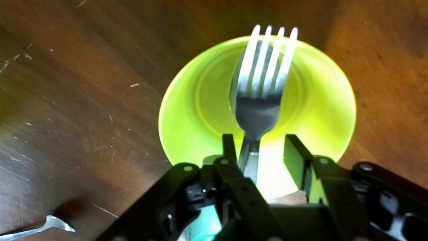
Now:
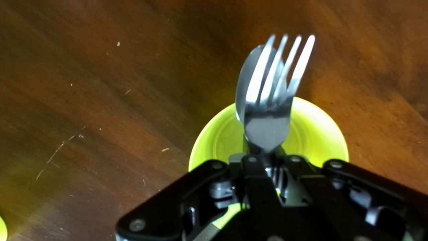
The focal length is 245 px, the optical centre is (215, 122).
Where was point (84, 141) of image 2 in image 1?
[33, 63]
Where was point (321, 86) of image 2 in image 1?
[340, 27]
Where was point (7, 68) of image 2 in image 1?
out of view
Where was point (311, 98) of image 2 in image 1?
[324, 41]
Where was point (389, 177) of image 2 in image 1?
[387, 144]
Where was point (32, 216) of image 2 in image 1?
out of view
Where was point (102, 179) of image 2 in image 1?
[61, 110]
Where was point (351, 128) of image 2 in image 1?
[363, 85]
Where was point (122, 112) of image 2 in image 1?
[77, 31]
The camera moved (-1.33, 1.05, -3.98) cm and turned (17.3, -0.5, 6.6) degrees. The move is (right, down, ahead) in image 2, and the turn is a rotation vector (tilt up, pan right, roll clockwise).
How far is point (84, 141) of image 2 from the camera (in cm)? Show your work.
In image 1: (33, 63)
Lens distortion: small
Without the rotation = (33, 63) rotated by (-17.3, 0.5, -6.6) degrees = (37, 159)
Disparity in x = 37 − 84 = -47 px
Pixels from centre = 37 − 215 = -178 px
Depth = (focal length × move right − pixels from centre × move ahead) / disparity = (245 × (-1.33) − (-178) × (-3.98)) / (-47) = (-325.85 − 708.44) / (-47) = -1034.29 / (-47) = 22.0 cm
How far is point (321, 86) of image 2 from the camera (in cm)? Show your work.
In image 1: (340, 27)
Lens distortion: small
Without the rotation = (340, 27) rotated by (-17.3, 0.5, -6.6) degrees = (327, 92)
Disparity in x = 327 − 321 = 6 px, too small to triangulate
Depth by eye ≈ 21.3 cm
